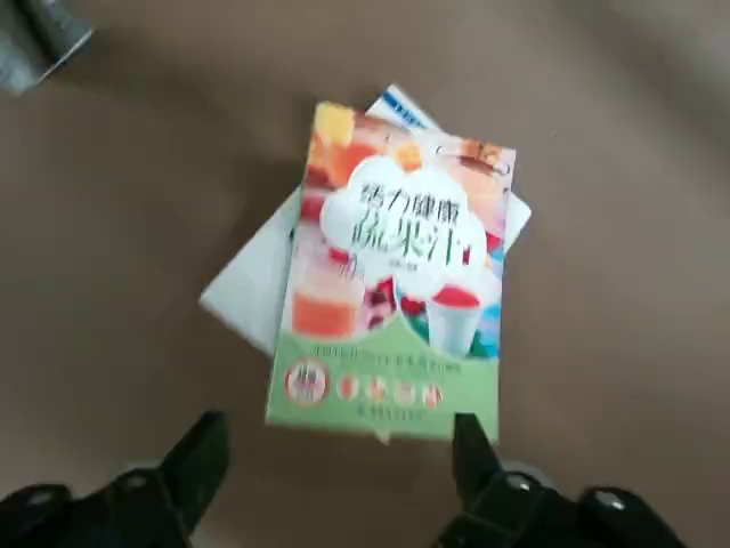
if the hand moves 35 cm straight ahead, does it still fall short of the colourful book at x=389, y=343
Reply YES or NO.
NO.

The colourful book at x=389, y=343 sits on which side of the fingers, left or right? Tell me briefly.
Should be right.

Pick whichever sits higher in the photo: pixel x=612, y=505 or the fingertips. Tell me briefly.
In the photo, the fingertips appear higher than pixel x=612, y=505.

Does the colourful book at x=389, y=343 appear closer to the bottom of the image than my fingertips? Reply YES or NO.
NO.

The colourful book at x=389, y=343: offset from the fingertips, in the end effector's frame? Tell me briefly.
It's 2.2 cm right, 2.0 cm down and 18.3 cm forward.

